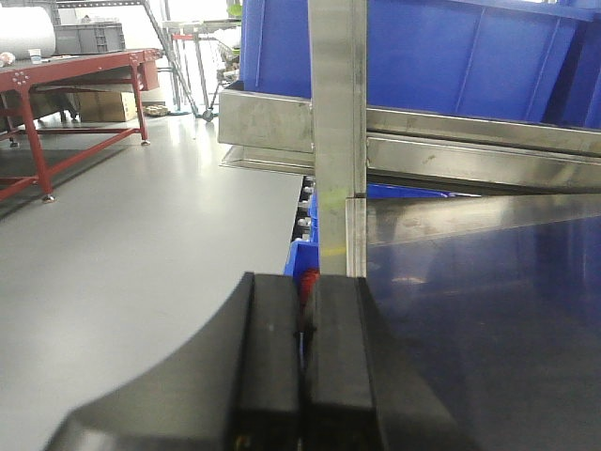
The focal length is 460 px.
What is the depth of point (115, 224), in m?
2.200
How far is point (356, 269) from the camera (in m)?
0.480
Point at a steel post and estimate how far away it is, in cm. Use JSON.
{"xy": [337, 122], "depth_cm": 54.4}
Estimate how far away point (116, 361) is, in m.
1.566
